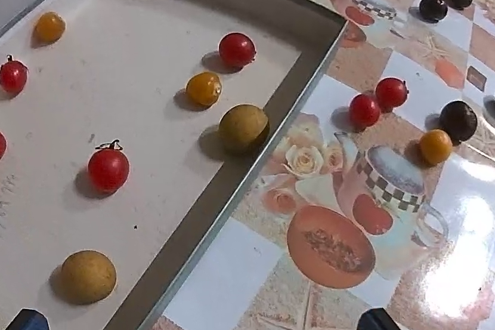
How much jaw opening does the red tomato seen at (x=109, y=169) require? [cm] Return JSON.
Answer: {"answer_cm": 2.2}
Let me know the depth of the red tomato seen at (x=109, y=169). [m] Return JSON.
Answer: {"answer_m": 0.184}
